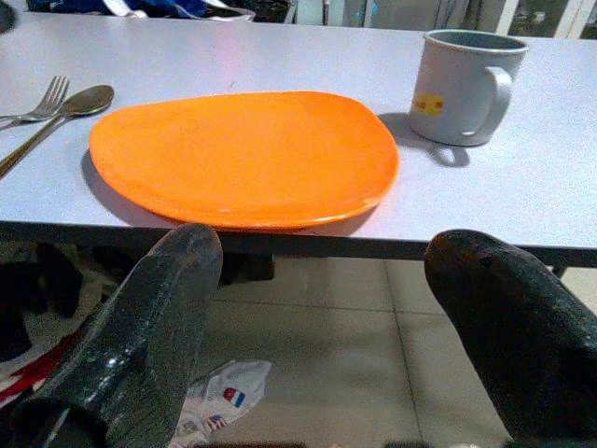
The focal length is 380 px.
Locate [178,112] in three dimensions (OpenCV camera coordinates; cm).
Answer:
(-10.9, -9.5, 33.9)

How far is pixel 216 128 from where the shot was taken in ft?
1.073

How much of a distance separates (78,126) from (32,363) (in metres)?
0.612

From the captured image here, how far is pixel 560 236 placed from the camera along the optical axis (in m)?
0.234

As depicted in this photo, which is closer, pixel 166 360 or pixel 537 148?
pixel 166 360

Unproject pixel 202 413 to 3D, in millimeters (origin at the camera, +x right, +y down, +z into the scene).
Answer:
(-196, 396, 756)

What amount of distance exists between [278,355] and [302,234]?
2.505ft

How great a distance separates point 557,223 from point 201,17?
2.984 feet

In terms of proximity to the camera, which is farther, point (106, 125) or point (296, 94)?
point (296, 94)

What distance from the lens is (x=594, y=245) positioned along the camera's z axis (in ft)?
0.745

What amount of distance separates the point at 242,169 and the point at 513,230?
0.185 metres

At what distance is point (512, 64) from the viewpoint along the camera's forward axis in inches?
11.49

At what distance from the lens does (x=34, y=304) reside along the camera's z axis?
779mm

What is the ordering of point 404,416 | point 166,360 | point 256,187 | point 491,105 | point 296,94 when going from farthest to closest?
point 404,416
point 296,94
point 491,105
point 256,187
point 166,360

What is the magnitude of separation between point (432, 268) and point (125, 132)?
0.271m

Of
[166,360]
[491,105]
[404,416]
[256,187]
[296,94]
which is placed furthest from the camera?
[404,416]

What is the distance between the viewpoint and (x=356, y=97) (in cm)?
42.5

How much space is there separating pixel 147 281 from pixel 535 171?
1.054 feet

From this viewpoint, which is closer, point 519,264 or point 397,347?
point 519,264

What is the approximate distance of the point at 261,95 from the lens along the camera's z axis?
0.378m

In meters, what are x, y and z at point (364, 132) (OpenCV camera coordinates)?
(0.054, -0.072, 0.314)

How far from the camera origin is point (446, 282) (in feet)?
0.308

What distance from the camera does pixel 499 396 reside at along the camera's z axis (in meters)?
0.075
